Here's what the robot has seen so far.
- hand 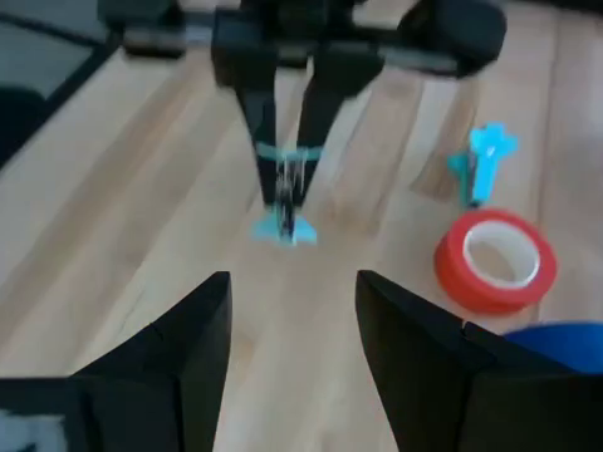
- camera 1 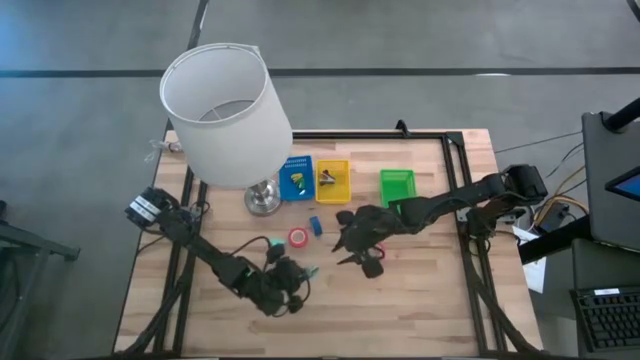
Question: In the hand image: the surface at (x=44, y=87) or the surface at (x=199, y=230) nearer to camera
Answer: Comparing how far the surface at (x=44, y=87) and the surface at (x=199, y=230) are from the camera, the nearer is the surface at (x=199, y=230).

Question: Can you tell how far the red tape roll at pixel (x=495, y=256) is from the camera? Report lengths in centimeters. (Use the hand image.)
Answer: The red tape roll at pixel (x=495, y=256) has a depth from the camera of 27.1 cm.

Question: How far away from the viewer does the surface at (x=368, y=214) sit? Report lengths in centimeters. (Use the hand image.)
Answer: From the lens, the surface at (x=368, y=214) is about 28.7 cm away.

